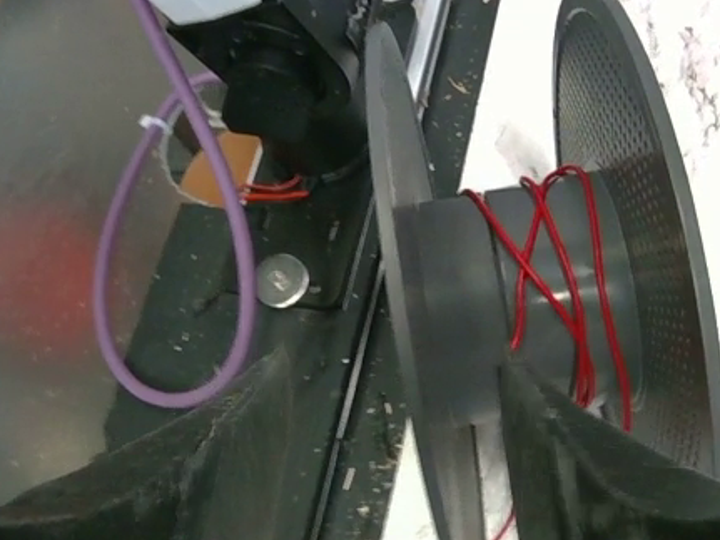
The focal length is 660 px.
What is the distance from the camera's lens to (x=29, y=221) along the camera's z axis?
422 millimetres

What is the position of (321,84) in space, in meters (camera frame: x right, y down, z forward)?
(-0.016, -0.079, 0.284)

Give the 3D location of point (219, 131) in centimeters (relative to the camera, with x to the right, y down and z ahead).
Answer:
(-8.5, -8.5, 41.5)

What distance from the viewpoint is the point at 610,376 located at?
0.190 m

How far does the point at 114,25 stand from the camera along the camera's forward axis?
0.464 m

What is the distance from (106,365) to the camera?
374 mm

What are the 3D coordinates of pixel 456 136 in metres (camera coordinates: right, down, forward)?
(0.057, -0.078, 0.381)

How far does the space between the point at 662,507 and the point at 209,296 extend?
0.331 m

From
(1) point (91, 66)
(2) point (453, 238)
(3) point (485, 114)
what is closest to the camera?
(2) point (453, 238)

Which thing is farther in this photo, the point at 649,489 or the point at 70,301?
the point at 70,301

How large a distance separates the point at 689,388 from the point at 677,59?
0.276 m

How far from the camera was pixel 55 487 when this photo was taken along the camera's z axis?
83 mm

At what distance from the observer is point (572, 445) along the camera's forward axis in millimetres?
89

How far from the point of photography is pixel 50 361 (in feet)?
1.254

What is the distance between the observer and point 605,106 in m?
0.186

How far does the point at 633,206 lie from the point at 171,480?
143mm

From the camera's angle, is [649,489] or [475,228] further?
[475,228]

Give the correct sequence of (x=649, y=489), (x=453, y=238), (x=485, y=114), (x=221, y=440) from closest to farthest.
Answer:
1. (x=649, y=489)
2. (x=221, y=440)
3. (x=453, y=238)
4. (x=485, y=114)

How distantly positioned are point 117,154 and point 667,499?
16.26 inches

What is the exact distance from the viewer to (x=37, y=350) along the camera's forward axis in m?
0.387

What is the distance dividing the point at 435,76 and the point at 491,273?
23.5 centimetres

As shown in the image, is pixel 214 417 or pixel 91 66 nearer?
pixel 214 417

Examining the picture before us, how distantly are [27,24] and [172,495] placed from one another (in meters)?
0.495
